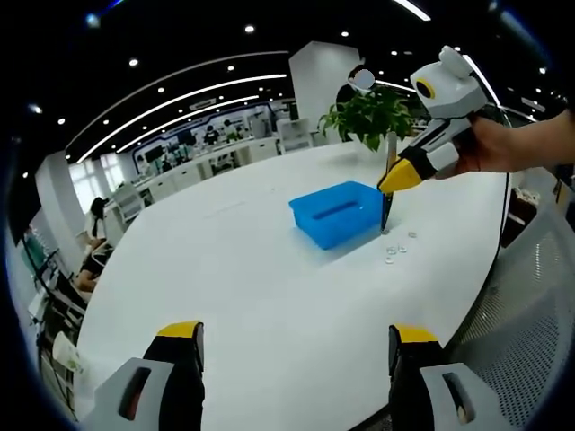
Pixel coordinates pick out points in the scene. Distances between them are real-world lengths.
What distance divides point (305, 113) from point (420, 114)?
3555mm

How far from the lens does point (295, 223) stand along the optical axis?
15.78 inches

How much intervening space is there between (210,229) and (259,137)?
304.1cm

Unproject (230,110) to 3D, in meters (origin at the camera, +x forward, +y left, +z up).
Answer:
(4.518, 2.013, 3.603)

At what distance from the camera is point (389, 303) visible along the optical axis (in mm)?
208

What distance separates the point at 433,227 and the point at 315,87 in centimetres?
340.7

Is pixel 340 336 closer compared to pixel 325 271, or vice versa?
pixel 340 336

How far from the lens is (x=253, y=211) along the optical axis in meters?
0.487

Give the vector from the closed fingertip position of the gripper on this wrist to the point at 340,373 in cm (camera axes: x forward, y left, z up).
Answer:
(3.3, -3.9, -8.5)

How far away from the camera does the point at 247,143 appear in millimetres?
2435

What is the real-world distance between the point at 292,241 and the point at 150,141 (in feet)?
20.395

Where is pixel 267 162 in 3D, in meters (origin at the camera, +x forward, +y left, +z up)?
(1.006, 0.175, 0.395)

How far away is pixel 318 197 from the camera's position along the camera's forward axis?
391 mm

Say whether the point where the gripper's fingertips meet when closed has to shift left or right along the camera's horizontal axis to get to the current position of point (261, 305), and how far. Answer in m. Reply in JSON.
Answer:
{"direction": "left", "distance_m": 0.053}

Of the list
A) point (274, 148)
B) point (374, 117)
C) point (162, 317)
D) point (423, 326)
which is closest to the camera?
point (423, 326)

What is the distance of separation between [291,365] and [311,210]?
0.974ft

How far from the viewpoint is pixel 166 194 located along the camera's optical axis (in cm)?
213.4

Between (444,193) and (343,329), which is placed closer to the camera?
(343,329)

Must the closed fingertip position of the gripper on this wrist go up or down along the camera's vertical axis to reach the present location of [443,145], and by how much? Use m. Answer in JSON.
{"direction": "up", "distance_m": 0.141}

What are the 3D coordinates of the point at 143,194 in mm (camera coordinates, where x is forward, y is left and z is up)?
(2075, 2301, 563)

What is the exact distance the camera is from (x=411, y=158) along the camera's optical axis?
0.511ft

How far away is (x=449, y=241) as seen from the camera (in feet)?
0.879

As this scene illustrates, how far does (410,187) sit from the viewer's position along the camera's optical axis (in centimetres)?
16.9

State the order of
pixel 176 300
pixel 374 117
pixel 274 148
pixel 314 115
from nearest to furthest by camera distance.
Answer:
pixel 176 300 < pixel 374 117 < pixel 274 148 < pixel 314 115

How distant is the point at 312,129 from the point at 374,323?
3431mm

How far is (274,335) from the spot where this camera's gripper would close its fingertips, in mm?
111

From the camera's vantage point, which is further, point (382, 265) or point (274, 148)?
point (274, 148)
